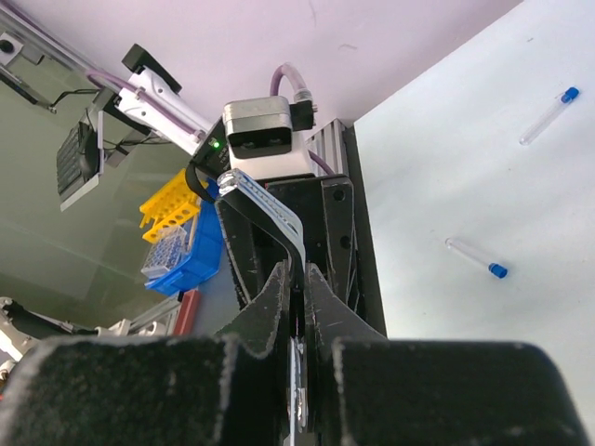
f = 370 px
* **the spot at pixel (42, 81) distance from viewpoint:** 0.820 meters.
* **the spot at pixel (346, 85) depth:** 0.778 meters.
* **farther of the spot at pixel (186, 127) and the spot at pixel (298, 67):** The spot at pixel (298, 67).
